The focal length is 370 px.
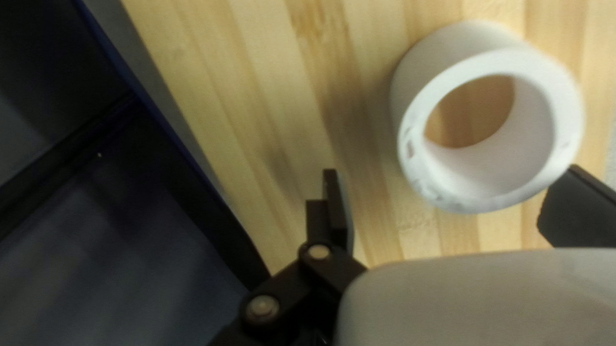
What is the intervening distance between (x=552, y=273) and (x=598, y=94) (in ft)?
0.40

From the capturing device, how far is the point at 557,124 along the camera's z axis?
0.417 ft

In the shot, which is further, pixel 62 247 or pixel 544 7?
pixel 62 247

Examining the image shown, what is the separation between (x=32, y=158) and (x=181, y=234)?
0.20 metres

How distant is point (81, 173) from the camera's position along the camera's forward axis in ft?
1.19

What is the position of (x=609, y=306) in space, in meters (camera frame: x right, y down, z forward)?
(0.057, 0.025, 0.068)

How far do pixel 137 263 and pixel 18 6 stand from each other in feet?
0.89

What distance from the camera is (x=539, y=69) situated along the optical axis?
4.64 inches

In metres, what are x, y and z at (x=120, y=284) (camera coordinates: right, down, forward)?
(-0.192, 0.114, 0.377)

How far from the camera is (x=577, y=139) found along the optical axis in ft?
0.42

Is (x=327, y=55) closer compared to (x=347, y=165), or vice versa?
(x=327, y=55)

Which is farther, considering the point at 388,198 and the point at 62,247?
the point at 62,247

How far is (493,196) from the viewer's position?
14.1cm

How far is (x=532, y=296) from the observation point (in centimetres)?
7.1

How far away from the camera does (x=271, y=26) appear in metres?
0.15

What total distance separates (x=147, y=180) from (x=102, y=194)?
0.221ft

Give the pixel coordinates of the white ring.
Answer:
(409, 92)

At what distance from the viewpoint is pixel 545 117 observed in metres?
0.14
